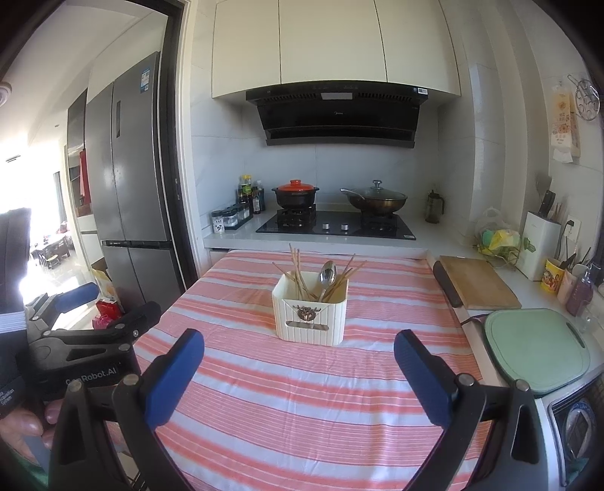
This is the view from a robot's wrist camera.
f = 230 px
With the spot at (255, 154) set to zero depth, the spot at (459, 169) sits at -0.522 m.
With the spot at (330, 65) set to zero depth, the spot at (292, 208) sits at 0.412 m.
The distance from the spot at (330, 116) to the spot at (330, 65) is 0.319 m.
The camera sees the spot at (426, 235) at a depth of 0.997 m.
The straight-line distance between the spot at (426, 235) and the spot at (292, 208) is 0.694 m.
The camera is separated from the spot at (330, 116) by 1.069 m.
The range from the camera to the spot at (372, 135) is 1.117 m.
